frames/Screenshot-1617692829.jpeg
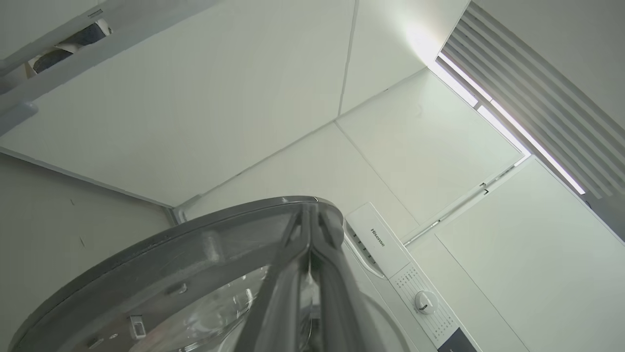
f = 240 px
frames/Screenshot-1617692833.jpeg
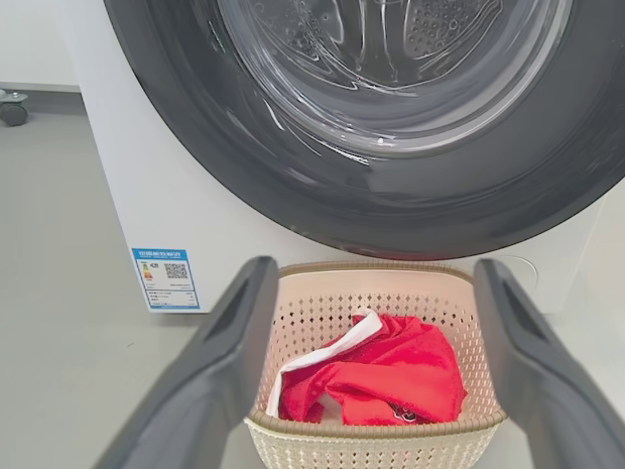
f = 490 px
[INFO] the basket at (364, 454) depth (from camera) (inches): 17.3
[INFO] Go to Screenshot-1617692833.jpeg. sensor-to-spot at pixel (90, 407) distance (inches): 22.9
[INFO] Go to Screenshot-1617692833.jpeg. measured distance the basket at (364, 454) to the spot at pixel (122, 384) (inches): 12.4
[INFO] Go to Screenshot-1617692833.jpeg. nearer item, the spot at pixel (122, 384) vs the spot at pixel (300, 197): spot at pixel (300, 197)
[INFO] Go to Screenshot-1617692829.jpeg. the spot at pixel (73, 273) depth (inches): 25.1
